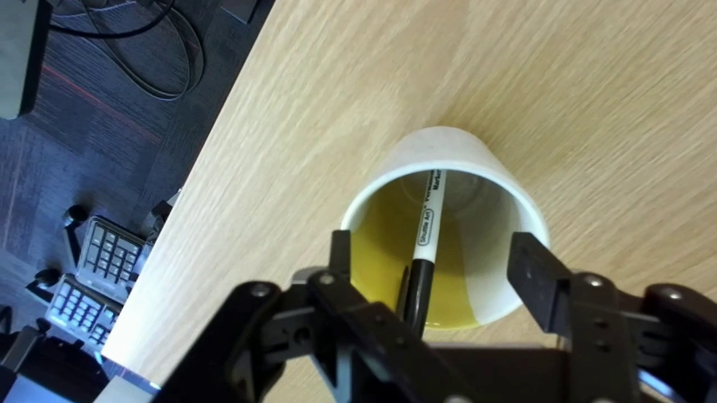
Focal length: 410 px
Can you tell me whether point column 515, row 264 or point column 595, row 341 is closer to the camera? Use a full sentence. Of point column 515, row 264 and point column 595, row 341, the camera is closer to point column 595, row 341.
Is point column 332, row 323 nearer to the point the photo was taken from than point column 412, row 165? Yes.
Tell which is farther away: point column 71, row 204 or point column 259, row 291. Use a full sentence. For point column 71, row 204 versus point column 259, row 291, the deeper object is point column 71, row 204.
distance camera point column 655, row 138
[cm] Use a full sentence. Seen from the camera, point column 655, row 138 lies at a depth of 25.3 centimeters.
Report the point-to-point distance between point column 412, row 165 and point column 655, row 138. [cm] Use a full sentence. The distance from point column 412, row 165 to point column 655, row 138 is 18.0 centimeters.
